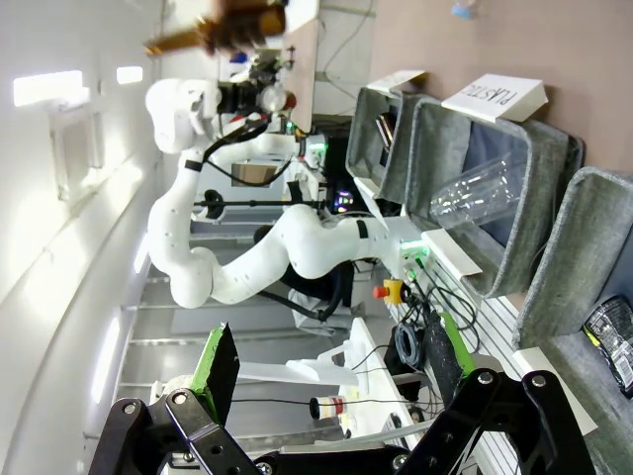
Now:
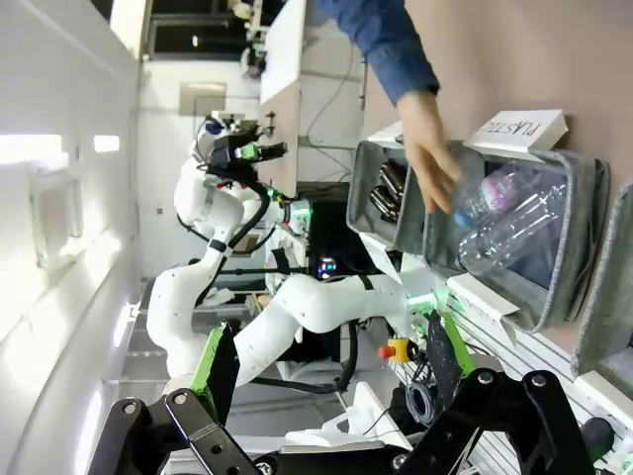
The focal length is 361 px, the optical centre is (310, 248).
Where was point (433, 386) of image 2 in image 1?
[420, 330]
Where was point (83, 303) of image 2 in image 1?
[104, 231]
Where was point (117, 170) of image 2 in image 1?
[140, 100]
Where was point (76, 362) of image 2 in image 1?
[96, 289]
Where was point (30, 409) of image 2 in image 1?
[49, 337]
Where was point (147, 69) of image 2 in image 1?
[171, 1]
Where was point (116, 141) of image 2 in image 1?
[139, 71]
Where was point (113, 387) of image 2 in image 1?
[131, 313]
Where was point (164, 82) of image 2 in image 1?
[188, 13]
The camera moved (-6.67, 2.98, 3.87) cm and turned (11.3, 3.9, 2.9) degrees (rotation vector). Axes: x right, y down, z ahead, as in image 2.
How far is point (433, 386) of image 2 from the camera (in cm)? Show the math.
Match in image 1: (420, 330)
Lens distortion: too large to triangulate
Depth ~ 88.6 cm
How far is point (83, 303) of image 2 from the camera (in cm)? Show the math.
Match in image 1: (104, 231)
Lens distortion: too large to triangulate
Depth ~ 308.0 cm
